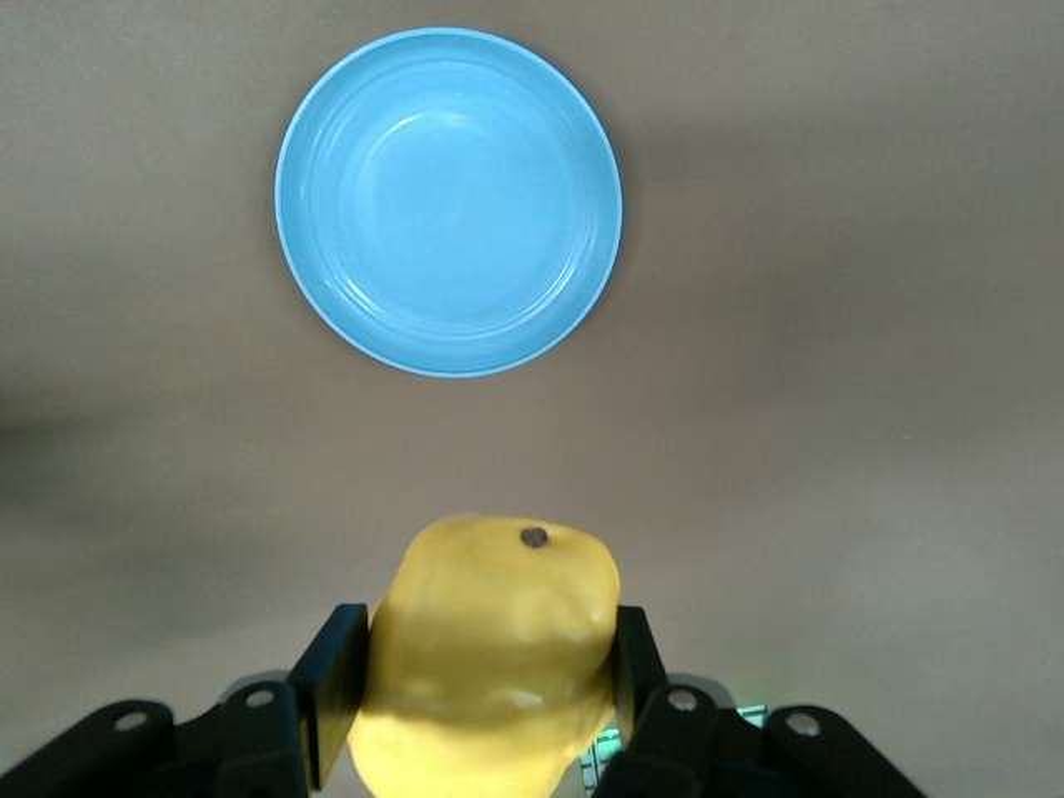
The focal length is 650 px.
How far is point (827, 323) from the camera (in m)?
0.447
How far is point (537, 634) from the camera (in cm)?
13.8
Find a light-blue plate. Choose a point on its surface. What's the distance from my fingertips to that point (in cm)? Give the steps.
Where the fingertips would meet: pixel (493, 635), depth: about 16.4 cm
Light-blue plate: pixel (449, 187), depth: about 38.0 cm
Ahead = object depth - fingertip depth = 38.0 - 16.4 = 21.6 cm
Right of the fingertips: about -4.0 cm
Down from the fingertips: about -18.7 cm
Total distance = sqrt(ahead^2 + right^2 + down^2) = sqrt(21.6^2 + (-4.0)^2 + (-18.7)^2) = 28.8 cm
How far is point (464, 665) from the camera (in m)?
0.138
